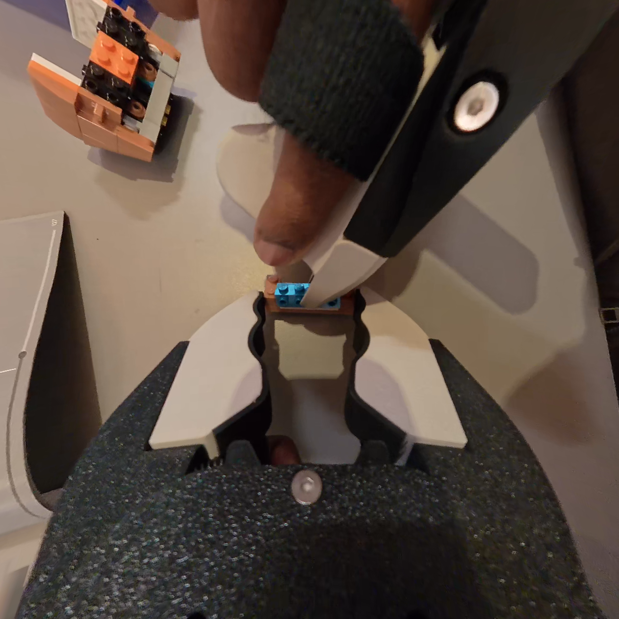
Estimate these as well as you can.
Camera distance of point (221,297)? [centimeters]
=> Point (221,297) sits about 16.0 centimeters away.
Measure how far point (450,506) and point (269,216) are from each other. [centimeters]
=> Roughly 7.6 centimeters in a straight line.
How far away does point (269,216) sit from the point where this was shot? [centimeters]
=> It's about 7.3 centimeters away.
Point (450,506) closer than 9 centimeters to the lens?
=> yes
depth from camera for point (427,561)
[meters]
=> Estimated at 0.041 meters.
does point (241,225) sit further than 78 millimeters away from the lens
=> yes
